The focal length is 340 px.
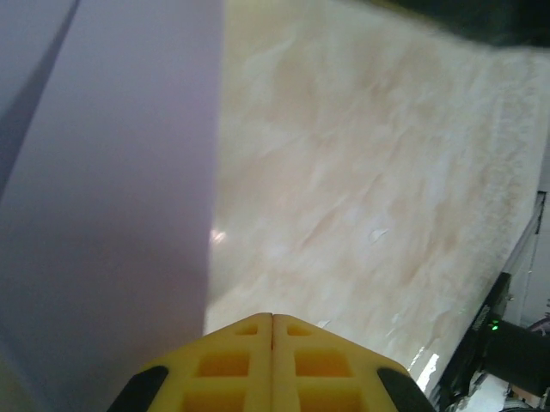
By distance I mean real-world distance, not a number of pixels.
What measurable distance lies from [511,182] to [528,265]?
30.5cm

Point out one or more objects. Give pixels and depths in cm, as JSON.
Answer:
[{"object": "lilac paper", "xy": [112, 215], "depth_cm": 7.6}, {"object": "table", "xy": [361, 172], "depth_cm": 14.4}]

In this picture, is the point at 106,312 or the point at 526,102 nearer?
the point at 106,312

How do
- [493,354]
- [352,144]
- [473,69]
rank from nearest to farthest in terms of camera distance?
[352,144], [473,69], [493,354]

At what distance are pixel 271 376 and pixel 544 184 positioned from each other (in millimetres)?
654

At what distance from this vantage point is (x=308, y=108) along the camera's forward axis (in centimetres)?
11.3

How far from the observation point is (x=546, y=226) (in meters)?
0.567

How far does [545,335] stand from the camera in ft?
1.154

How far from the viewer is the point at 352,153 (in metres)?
0.137

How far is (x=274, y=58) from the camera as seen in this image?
0.324 feet

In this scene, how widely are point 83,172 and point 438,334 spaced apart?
30.3cm

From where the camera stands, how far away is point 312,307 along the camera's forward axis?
140mm

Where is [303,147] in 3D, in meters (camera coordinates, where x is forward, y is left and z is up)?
(0.115, -0.012, 0.021)

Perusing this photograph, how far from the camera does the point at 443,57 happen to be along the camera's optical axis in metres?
0.178

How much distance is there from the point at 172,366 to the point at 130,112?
0.054 m

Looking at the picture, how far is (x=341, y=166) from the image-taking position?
5.26 inches

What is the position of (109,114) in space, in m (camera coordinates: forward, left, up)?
(0.071, 0.034, 0.020)
